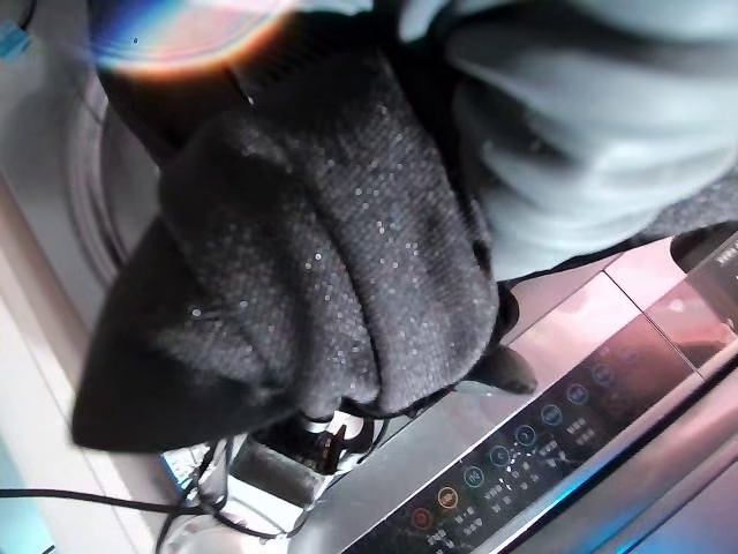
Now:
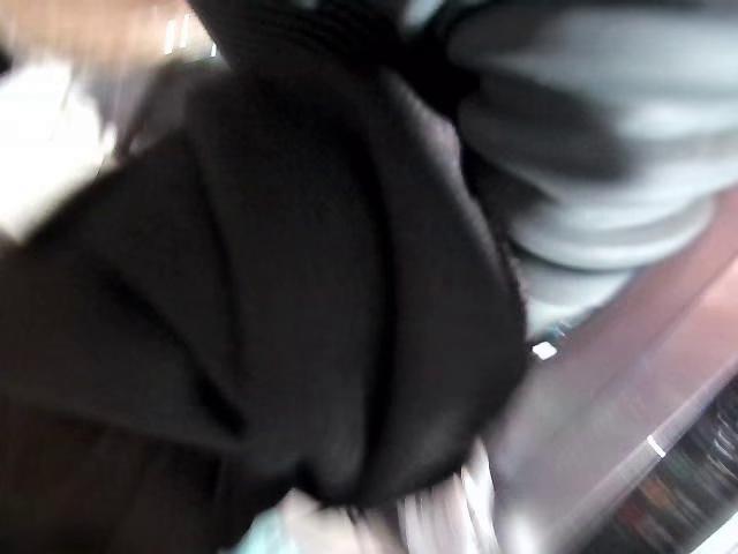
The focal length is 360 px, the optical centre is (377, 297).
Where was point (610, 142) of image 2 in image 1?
moved
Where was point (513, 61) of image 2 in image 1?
on the gripper
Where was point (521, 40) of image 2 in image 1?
on the gripper
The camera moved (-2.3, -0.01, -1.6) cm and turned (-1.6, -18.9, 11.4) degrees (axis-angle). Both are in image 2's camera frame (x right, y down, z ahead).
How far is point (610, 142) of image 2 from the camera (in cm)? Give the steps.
Match in image 1: it moved, so can't triangulate
Depth by eye ≈ 6.4 cm
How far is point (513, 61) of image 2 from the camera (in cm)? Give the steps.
Match in image 1: it moves with the camera, so can't triangulate
Depth by eye ≈ 5.4 cm
